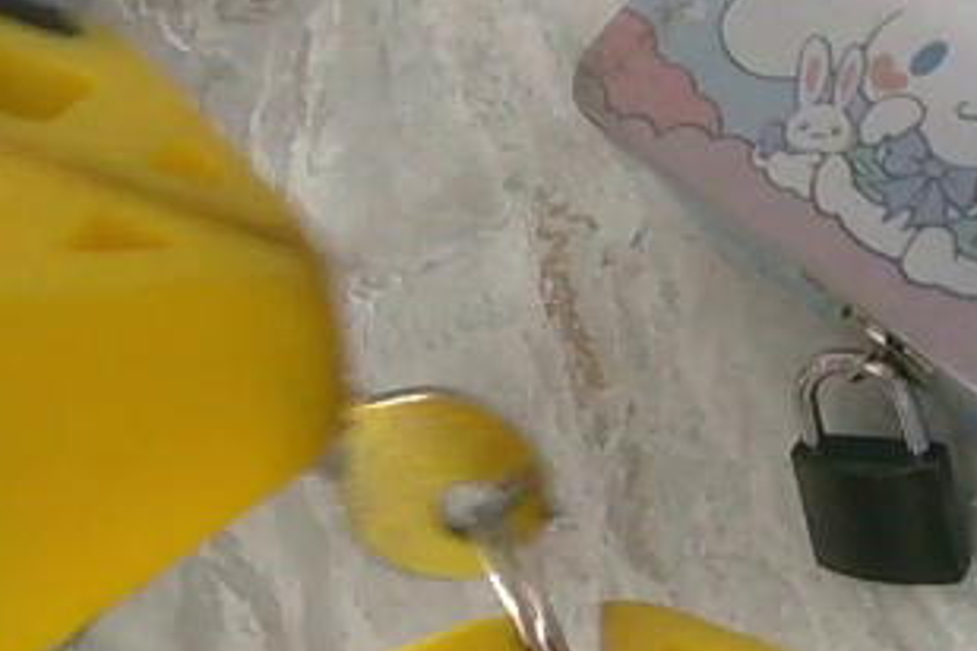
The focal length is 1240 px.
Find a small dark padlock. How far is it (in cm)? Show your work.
Position in the image: (880, 494)
Endpoints: (798, 489), (946, 455)
Size in the image = √((946 − 798)² + (489 − 455)²) = 152 px
True size ≈ 3.1 cm
Depth = focal length × true size ÷ size in the image = 1240 × 3.1 ÷ 152 = 25.3 cm
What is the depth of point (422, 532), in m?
0.093
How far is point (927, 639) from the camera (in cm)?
25.0
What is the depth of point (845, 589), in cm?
26.4
